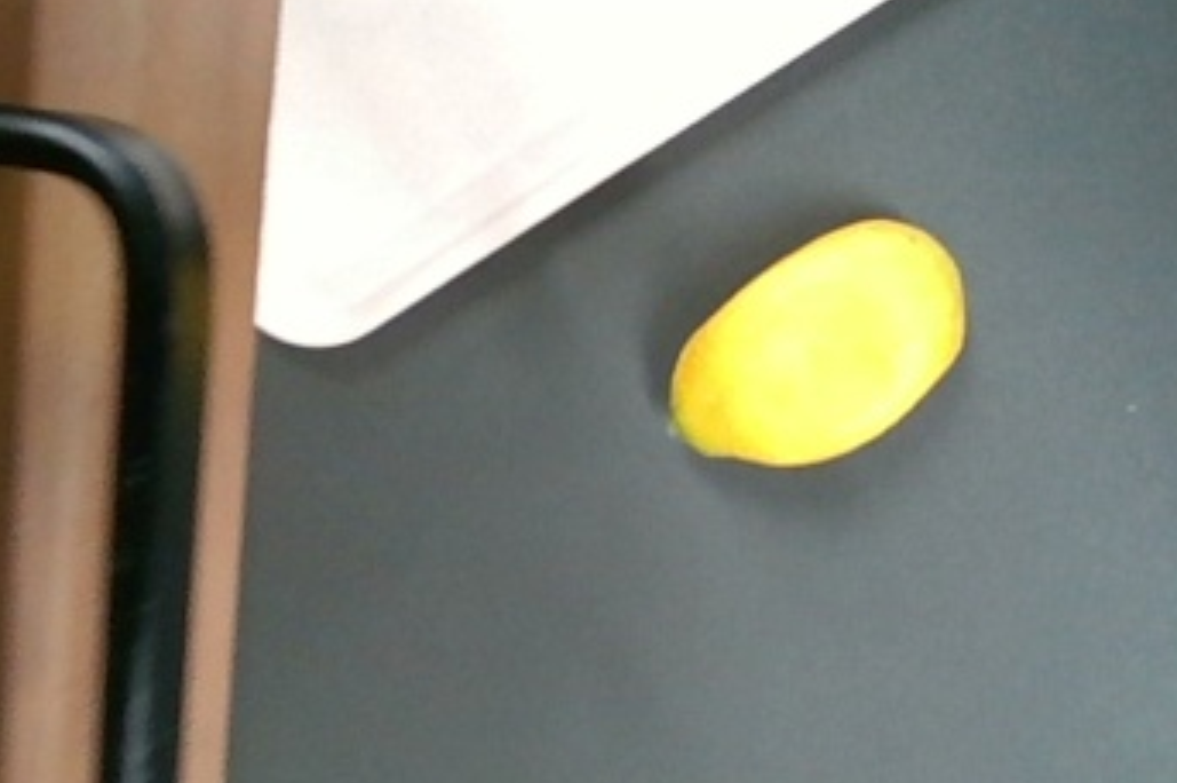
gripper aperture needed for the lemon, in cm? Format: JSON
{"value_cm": 5.2}
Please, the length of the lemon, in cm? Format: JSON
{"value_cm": 8.2}
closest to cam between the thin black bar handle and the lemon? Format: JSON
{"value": "thin black bar handle"}
